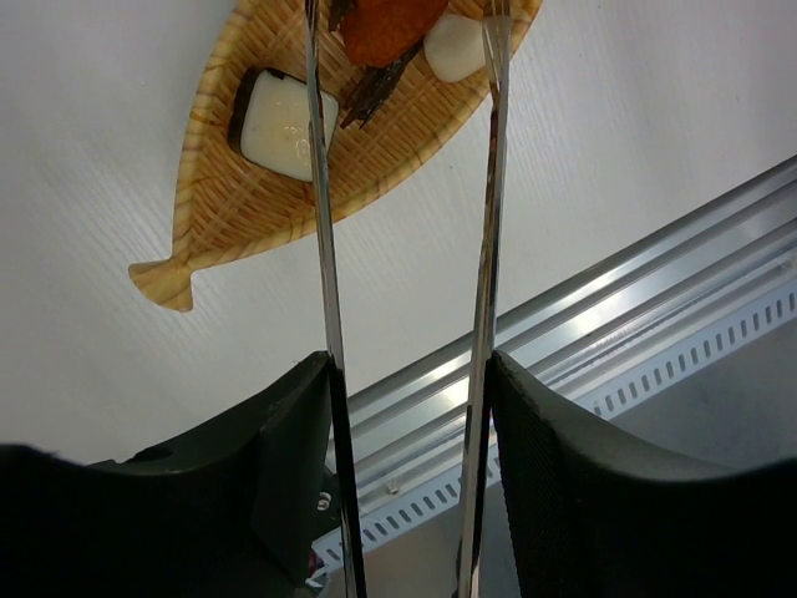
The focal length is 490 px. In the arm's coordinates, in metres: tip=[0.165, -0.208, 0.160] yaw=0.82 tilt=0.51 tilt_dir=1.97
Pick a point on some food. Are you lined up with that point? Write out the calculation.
Food: at (269, 133)
Going straight down, the gripper lands at: (352, 233)
Gap right in the picture ≈ -0.039 m
Gap up in the picture ≈ 0.061 m
Picture right, in the arm's axes = (cos(yaw), sin(yaw)) = (cos(0.82), sin(0.82)) = (0.682, 0.731)
Picture up, in the arm's axes = (-sin(yaw), cos(yaw)) = (-0.731, 0.682)
Move = gap right * picture right + gap up * picture up = -0.039 * (0.682, 0.731) + 0.061 * (-0.731, 0.682) = (-0.071, 0.013) m
New position = tip + move = (0.165, -0.208) + (-0.071, 0.013) = (0.094, -0.195) m
Distance to move = sqrt((-0.071)^2 + 0.013^2) = 0.072 m
Lined up (within 0.02 m)? 0.072 >= 0.02, so no
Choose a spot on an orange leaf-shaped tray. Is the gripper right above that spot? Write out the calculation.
Orange leaf-shaped tray: at (239, 211)
Going straight down, the gripper lands at: (352, 233)
Gap right in the picture ≈ -0.059 m
Gap up in the picture ≈ 0.023 m
Picture right, in the arm's axes = (cos(yaw), sin(yaw)) = (cos(0.82), sin(0.82)) = (0.682, 0.731)
Picture up, in the arm's axes = (-sin(yaw), cos(yaw)) = (-0.731, 0.682)
Move = gap right * picture right + gap up * picture up = -0.059 * (0.682, 0.731) + 0.023 * (-0.731, 0.682) = (-0.057, -0.027) m
New position = tip + move = (0.165, -0.208) + (-0.057, -0.027) = (0.108, -0.235) m
Distance to move = sqrt((-0.057)^2 + (-0.027)^2) = 0.063 m
Lined up (within 0.02 m)? 0.063 >= 0.02, so no
